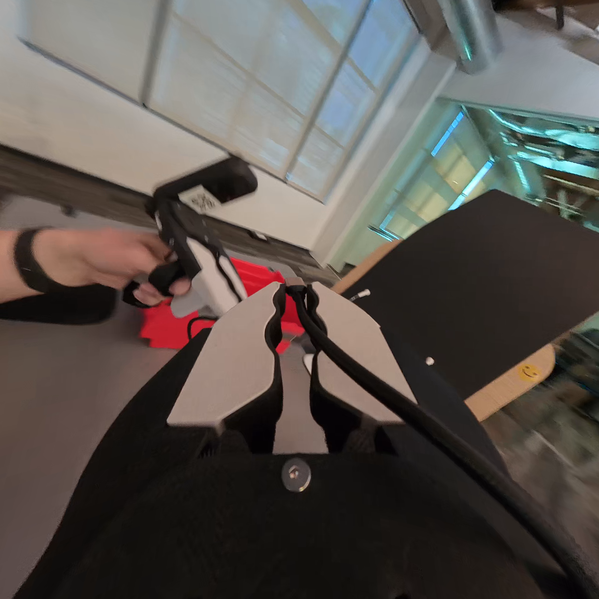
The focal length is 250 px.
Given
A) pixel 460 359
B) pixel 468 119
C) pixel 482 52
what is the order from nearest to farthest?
pixel 460 359 < pixel 482 52 < pixel 468 119

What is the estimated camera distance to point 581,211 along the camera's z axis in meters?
4.771

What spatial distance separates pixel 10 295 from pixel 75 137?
8.970 ft

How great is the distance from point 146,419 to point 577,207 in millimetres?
7249

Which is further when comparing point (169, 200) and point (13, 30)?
point (13, 30)

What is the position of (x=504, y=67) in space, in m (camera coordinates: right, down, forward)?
(1.972, -2.229, 2.412)

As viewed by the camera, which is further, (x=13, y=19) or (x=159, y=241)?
(x=13, y=19)

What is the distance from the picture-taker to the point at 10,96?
179.4 centimetres

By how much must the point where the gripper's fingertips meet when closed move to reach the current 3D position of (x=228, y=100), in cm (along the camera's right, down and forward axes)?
(-68.2, -191.0, 227.6)

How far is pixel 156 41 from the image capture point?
1983 mm

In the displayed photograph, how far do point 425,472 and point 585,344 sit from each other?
23.804ft

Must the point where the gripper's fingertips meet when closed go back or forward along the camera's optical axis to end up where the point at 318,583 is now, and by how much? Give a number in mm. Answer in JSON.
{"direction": "back", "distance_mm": 107}

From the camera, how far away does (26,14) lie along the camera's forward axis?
65.06 inches

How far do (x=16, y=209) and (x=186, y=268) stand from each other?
0.569 meters

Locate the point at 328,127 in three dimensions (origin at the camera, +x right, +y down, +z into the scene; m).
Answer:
(0.347, -2.052, 2.991)

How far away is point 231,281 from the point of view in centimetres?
26.1

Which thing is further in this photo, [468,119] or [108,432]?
[468,119]

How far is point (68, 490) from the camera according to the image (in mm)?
248

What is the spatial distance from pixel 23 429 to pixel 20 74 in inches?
110.57

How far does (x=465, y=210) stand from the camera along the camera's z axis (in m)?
0.518

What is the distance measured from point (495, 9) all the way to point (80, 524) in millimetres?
4356

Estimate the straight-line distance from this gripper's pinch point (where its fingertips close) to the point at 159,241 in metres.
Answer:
0.186

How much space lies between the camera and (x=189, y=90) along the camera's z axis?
224.6cm

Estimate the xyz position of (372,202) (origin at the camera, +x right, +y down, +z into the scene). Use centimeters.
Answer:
(103.2, -137.3, 357.5)

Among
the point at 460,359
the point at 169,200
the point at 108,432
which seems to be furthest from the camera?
the point at 460,359

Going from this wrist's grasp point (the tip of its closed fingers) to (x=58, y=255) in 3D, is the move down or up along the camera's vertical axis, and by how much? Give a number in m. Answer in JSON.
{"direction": "up", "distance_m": 0.035}

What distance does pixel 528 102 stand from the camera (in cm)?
224.6
